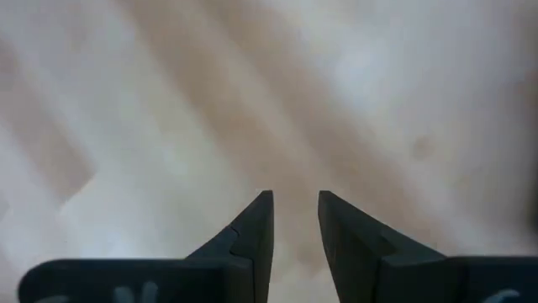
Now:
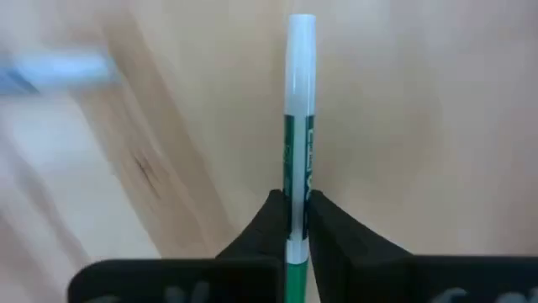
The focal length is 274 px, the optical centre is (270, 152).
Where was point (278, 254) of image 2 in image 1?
on the gripper
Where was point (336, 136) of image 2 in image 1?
out of view
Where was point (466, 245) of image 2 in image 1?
out of view
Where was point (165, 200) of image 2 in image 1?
out of view
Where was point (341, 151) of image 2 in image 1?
out of view
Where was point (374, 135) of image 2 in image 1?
out of view
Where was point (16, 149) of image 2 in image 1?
out of view
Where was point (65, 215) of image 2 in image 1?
out of view
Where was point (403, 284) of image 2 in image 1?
on the gripper
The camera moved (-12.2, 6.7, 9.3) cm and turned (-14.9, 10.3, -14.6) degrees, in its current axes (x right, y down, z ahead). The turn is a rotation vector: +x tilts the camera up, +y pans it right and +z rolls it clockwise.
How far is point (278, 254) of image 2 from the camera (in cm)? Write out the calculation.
In image 1: it moves with the camera, so can't triangulate
Depth by eye ≈ 6.0 cm
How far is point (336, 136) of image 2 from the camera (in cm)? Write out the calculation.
In image 1: out of view, so can't triangulate
Depth by eye ≈ 10.9 cm
